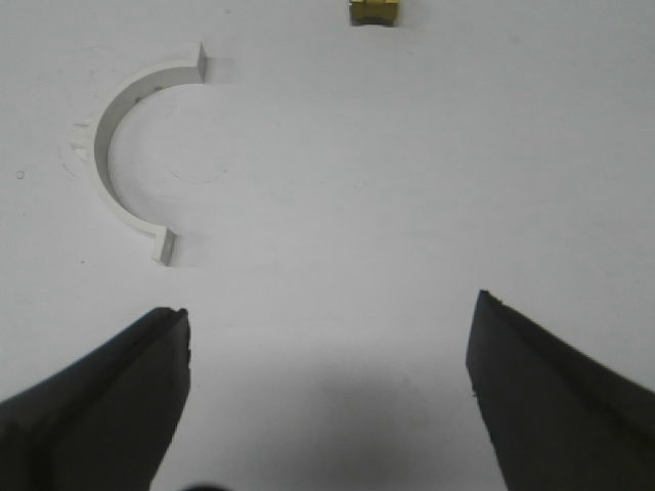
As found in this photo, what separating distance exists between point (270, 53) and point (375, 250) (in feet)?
0.537

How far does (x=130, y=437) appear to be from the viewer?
85 millimetres

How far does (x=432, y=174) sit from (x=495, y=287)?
8.6 cm

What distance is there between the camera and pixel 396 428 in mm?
299

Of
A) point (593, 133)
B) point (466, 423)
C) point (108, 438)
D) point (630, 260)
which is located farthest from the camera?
point (593, 133)

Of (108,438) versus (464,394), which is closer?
(108,438)

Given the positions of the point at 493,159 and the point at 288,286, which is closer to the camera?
the point at 288,286

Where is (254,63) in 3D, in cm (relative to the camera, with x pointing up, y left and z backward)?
(11.5, 5.4, -36.5)

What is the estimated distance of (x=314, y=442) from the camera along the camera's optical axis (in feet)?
0.969

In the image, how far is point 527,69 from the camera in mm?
370

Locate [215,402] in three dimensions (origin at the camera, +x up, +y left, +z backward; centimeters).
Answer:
(-10.7, 6.7, -30.0)

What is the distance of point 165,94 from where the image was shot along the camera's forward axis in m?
0.356

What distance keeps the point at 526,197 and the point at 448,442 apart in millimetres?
165

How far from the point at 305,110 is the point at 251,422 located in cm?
20.8

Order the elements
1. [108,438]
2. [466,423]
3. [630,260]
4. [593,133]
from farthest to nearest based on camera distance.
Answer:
[593,133]
[630,260]
[466,423]
[108,438]

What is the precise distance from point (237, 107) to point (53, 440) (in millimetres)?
311

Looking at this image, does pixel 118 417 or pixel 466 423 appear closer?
pixel 118 417

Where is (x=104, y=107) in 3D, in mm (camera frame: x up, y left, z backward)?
(75, 146, -331)

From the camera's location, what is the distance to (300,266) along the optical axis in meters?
0.324

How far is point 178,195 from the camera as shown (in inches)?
13.18

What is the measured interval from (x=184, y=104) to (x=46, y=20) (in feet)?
0.404

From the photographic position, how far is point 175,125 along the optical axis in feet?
1.146

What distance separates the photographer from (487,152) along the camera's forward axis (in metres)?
0.350
